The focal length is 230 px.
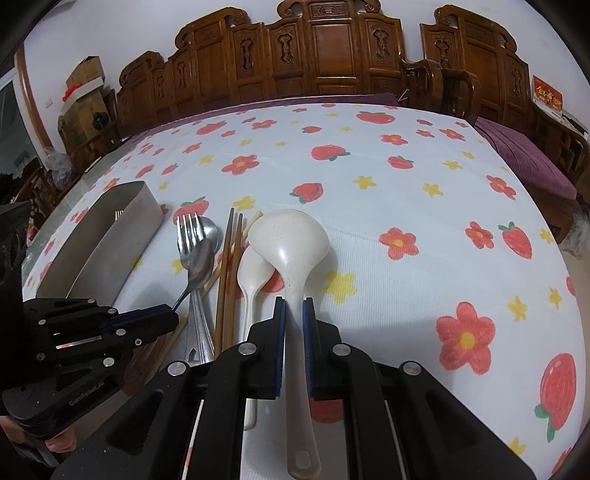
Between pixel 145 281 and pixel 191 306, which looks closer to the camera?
pixel 191 306

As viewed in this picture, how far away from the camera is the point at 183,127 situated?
1.839 ft

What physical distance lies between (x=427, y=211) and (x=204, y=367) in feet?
0.74

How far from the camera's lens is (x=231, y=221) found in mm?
221

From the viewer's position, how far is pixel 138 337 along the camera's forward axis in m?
0.11

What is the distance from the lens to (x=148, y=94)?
112.2 cm

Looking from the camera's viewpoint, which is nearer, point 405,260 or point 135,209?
point 405,260

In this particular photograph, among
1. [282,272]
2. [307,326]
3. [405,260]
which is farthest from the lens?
[405,260]

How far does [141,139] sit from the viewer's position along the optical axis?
1.10m

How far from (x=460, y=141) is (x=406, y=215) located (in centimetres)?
27.5

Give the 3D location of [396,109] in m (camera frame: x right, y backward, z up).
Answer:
(0.239, -0.416, 0.325)

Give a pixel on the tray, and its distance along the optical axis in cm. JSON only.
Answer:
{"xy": [110, 236], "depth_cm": 17.6}

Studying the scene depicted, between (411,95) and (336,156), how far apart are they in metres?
0.69

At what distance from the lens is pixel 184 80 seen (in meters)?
1.03

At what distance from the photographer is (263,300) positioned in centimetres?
16.6

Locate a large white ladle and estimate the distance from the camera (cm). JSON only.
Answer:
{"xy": [289, 245], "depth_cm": 14.2}

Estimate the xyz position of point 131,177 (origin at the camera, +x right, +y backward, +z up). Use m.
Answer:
(-0.366, -0.398, 0.163)

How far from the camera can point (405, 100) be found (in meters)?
0.70

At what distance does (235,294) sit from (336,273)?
0.264 ft
